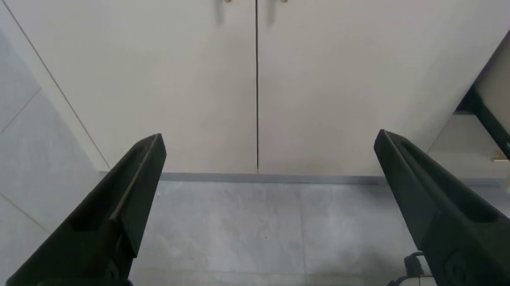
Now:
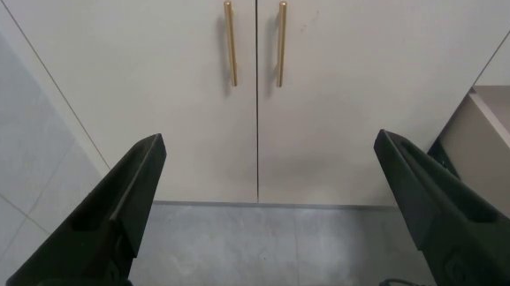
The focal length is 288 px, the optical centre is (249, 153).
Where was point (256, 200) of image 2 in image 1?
[256, 172]
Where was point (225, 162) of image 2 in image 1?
[219, 120]
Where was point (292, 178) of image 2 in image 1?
[296, 142]
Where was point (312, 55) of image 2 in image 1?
out of view
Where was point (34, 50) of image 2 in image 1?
out of view
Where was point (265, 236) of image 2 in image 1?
[266, 213]
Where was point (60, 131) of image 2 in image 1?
[21, 77]
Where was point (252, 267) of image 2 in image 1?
[251, 247]
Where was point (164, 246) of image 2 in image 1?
[151, 224]
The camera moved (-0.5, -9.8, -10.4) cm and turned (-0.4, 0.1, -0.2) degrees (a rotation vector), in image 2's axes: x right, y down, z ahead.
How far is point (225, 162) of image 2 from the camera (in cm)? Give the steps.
Match in image 1: (219, 120)
Lens distortion: small
Without the rotation = (219, 120) rotated by (0.4, -0.1, 0.2) degrees = (219, 118)
Shift in y = 118 - 162 = -44 px
Pixels from centre = 118 - 153 = -35 px
Depth = (focal length * move down - pixels from centre * move ahead) / shift = (288 * (-9.8) - (-35) * (-10.4)) / (-44) = (-2822.4 - 364) / (-44) = -3186.4 / (-44) = 72.4 cm
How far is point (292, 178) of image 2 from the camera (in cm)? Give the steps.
Match in image 1: (296, 142)
Lens distortion: small
Without the rotation = (296, 142) rotated by (0.4, -0.1, 0.2) degrees = (296, 140)
Shift in y = 140 - 178 = -38 px
Pixels from centre = 140 - 153 = -13 px
Depth = (focal length * move down - pixels from centre * move ahead) / shift = (288 * (-9.8) - (-13) * (-10.4)) / (-38) = (-2822.4 - 135.2) / (-38) = -2957.6 / (-38) = 77.8 cm
